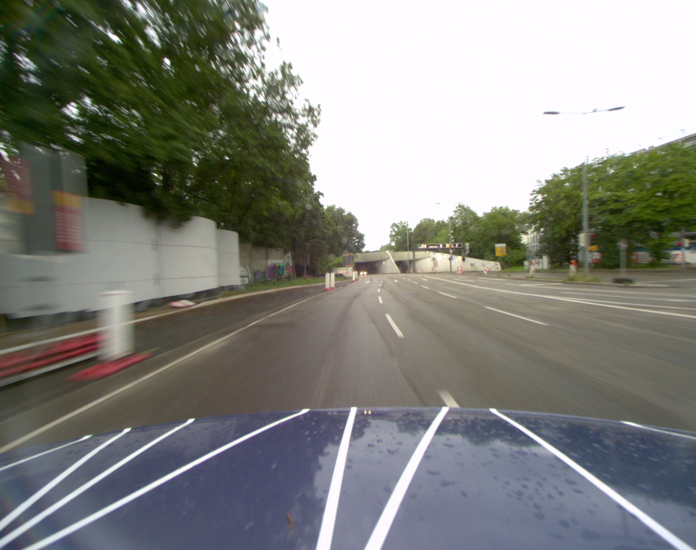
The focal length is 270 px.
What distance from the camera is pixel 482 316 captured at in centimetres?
828

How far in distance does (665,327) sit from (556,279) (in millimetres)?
18459

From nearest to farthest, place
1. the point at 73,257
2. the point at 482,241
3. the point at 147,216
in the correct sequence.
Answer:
the point at 73,257 → the point at 147,216 → the point at 482,241

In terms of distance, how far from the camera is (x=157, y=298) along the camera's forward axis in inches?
469

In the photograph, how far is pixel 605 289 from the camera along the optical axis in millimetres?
13862

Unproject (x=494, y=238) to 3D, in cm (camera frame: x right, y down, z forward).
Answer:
(3022, -737, 5483)

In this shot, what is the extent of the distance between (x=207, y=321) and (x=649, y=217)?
4230 centimetres

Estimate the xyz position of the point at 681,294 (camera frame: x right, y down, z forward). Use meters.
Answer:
(14.28, 0.83, 11.24)

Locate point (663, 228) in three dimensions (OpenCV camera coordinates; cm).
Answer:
(3646, -538, 3030)

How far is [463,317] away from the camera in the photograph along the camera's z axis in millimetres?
8292

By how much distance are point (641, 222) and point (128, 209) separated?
152 feet

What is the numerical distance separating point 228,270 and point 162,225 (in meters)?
6.32

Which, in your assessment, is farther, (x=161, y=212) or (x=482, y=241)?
(x=482, y=241)

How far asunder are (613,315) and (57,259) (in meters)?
12.6

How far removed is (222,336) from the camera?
23.3 ft

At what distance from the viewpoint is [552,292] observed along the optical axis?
13.6 m

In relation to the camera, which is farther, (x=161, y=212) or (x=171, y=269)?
(x=171, y=269)

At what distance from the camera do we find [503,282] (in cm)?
2134

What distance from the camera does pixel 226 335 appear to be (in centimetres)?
716

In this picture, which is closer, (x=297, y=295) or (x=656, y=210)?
(x=297, y=295)

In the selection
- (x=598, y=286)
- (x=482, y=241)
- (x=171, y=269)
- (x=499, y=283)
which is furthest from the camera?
(x=482, y=241)

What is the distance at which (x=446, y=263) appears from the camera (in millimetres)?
74824

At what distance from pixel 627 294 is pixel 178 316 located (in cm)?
1886
